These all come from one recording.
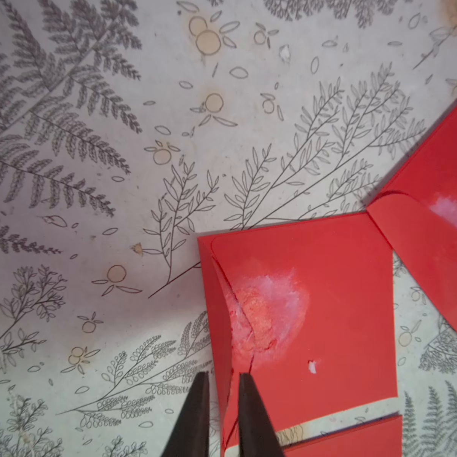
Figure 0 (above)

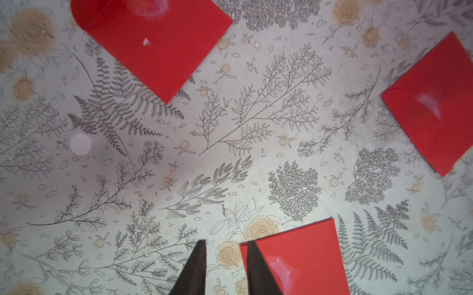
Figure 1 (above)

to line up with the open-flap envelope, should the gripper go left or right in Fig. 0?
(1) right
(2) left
1

